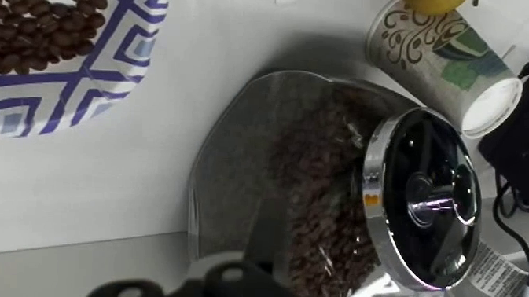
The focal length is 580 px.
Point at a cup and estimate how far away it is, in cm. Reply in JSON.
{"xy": [427, 49], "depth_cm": 44.9}
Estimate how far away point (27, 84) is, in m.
0.34
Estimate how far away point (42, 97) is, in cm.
33.8
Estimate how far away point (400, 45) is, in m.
0.46
